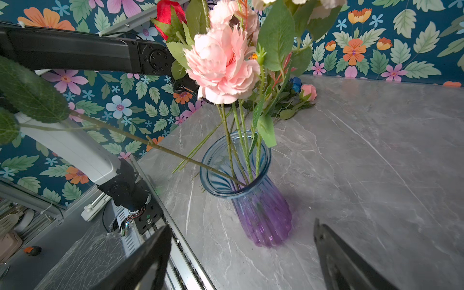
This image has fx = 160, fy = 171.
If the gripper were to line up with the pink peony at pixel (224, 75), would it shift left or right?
Hmm, left.
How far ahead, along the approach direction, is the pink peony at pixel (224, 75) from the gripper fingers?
0.087 metres forward.
